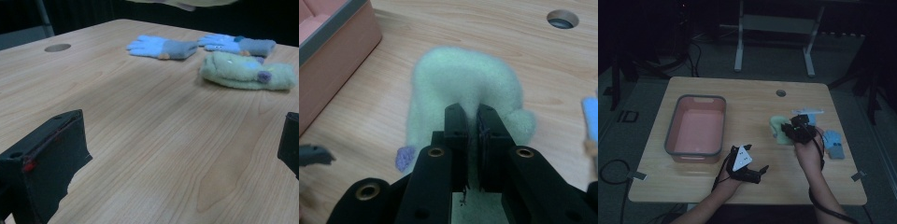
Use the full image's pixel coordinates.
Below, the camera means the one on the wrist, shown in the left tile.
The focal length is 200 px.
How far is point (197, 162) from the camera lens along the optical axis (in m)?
0.16

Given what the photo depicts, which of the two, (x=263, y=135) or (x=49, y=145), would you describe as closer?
(x=49, y=145)

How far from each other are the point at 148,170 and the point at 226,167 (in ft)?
0.20

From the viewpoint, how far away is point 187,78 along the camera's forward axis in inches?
10.83

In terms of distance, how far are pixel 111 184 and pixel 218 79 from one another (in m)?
0.17

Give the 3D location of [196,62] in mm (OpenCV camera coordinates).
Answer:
(76, -80, 319)

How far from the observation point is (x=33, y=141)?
2.49 inches

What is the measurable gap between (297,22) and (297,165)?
446 millimetres

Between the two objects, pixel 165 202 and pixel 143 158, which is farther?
pixel 143 158

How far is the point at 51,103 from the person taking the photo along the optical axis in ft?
0.81

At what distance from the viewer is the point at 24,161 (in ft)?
0.18

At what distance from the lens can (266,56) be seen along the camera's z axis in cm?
31.6

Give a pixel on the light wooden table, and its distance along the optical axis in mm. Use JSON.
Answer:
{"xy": [143, 140], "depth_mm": 185}

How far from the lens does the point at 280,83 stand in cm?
23.0

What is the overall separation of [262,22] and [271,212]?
0.45m

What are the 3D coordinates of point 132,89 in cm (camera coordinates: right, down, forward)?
(-2.2, -2.8, 26.1)

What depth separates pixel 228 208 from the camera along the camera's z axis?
128 mm

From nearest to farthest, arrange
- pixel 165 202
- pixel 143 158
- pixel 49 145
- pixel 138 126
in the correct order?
1. pixel 49 145
2. pixel 165 202
3. pixel 143 158
4. pixel 138 126
